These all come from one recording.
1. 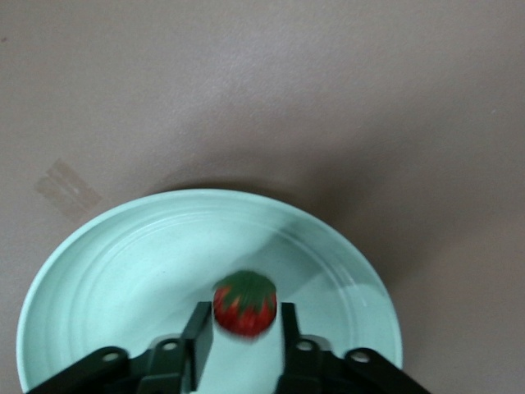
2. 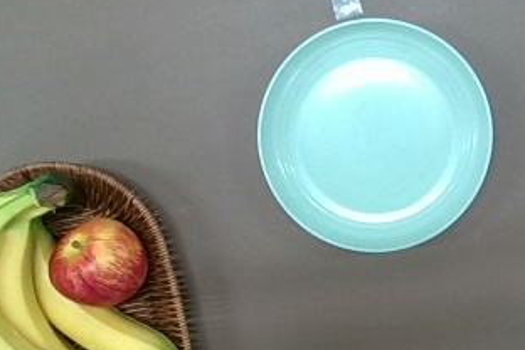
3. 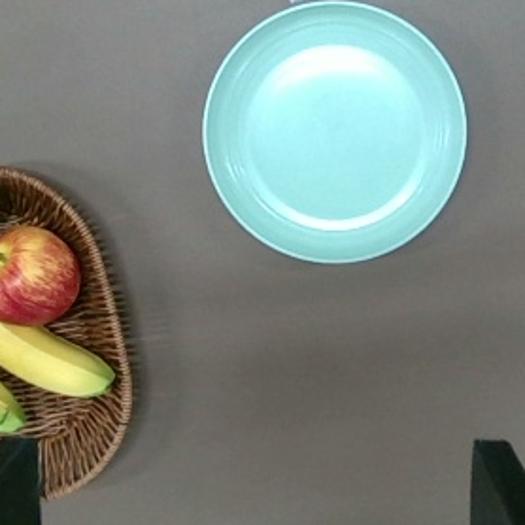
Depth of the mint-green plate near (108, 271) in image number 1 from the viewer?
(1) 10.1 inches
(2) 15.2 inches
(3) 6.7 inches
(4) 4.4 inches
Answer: (3)
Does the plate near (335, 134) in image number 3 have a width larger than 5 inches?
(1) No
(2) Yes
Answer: (2)
